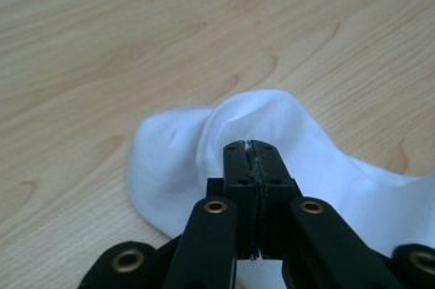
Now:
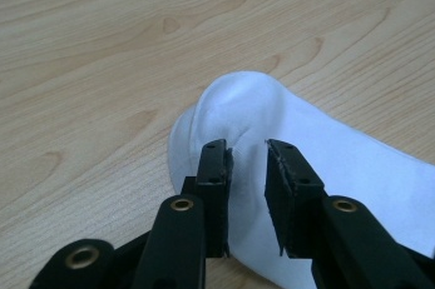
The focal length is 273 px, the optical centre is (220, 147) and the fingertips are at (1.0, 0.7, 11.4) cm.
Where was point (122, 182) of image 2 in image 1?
[93, 204]
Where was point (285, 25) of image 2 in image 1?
[243, 45]
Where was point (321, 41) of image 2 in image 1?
[276, 59]
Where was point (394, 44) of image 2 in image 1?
[344, 57]
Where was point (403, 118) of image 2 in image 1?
[352, 125]
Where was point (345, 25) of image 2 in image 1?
[299, 42]
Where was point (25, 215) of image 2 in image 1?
[2, 243]
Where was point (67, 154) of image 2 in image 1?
[41, 182]
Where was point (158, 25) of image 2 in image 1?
[124, 54]
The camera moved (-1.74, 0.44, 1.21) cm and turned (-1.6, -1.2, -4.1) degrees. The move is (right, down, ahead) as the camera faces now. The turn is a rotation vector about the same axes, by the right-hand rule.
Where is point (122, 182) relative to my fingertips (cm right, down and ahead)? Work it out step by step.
In image 1: (93, 204)
Lens distortion: small
Corrected for the turn = (93, 204) rotated by (1.6, 1.2, 4.1) degrees = (97, 187)
Disparity in x = 97 − 122 = -25 px
Pixels from centre = 97 − 220 = -123 px
Depth = (focal length × move right − pixels from centre × move ahead) / disparity = (273 × (-1.74) − (-123) × 1.21) / (-25) = (-475.02 − (-148.83)) / (-25) = -326.19 / (-25) = 13.0 cm
Right of the camera = (x − centre x) × depth / focal length = (122 − 220) × 13.0 / 273 = -4.7 cm
Down from the camera = (y − centre y) × depth / focal length = (182 − 147) × 13.0 / 273 = 1.7 cm
Offset = (right, down, depth) − fingertips = (-4.7, 1.7, 13.0) − (1.0, 0.7, 11.4) = (-5.7, 1.0, 1.6) cm
If I closed now, would that point be between the fingertips? no
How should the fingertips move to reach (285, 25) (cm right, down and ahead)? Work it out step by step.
In image 1: (243, 45)
Lens distortion: small
Corrected for the turn = (243, 45) rotated by (1.6, 1.2, 4.1) degrees = (257, 38)
Disparity in x = 257 − 285 = -28 px
Pixels from centre = 257 − 220 = 37 px
Depth = (focal length × move right − pixels from centre × move ahead) / disparity = (273 × (-1.74) − 37 × 1.21) / (-28) = (-475.02 − 44.77) / (-28) = -519.79 / (-28) = 18.6 cm
Right of the camera = (x − centre x) × depth / focal length = (285 − 220) × 18.6 / 273 = 4.4 cm
Down from the camera = (y − centre y) × depth / focal length = (25 − 147) × 18.6 / 273 = -8.3 cm
Offset = (right, down, depth) − fingertips = (4.4, -8.3, 18.6) − (1.0, 0.7, 11.4) = (3.4, -9.0, 7.2) cm
If I closed now, would that point be between the fingertips? no
